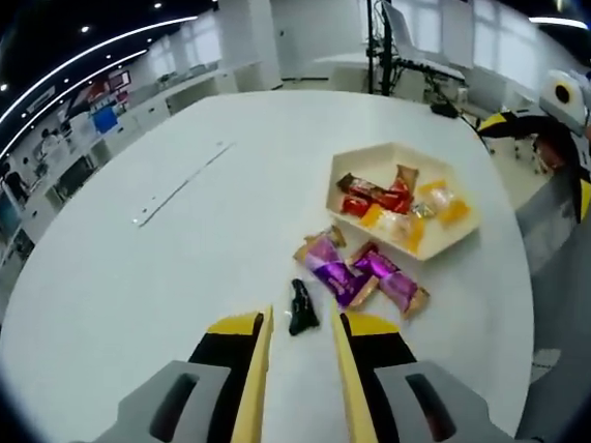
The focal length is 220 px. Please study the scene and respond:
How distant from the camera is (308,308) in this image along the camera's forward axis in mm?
184

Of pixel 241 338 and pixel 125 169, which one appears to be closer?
pixel 241 338

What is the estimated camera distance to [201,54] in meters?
3.52

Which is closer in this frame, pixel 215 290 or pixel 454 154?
pixel 215 290

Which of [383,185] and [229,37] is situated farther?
[229,37]

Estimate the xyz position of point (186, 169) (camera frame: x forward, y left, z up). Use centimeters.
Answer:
(41.0, 22.9, 10.9)

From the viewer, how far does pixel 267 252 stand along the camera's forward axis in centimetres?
24.4

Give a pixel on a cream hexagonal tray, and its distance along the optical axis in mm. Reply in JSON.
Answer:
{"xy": [350, 166], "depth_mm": 314}

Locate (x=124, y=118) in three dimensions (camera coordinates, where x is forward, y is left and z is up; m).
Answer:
(1.444, 1.650, 0.985)

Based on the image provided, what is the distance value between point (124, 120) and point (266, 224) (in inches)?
87.29

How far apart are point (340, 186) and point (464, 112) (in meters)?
2.50

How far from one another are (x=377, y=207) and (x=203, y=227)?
0.23 meters

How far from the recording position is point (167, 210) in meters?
0.33

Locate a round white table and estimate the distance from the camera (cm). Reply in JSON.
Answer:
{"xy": [158, 275], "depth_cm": 23.5}

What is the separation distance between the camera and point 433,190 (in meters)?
0.25

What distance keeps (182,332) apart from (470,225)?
349 mm

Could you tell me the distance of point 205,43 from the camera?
3312 millimetres

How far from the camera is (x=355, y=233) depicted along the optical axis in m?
0.24

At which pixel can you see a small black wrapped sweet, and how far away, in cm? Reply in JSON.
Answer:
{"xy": [302, 309], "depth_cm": 18.2}

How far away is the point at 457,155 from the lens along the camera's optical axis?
1.116 feet
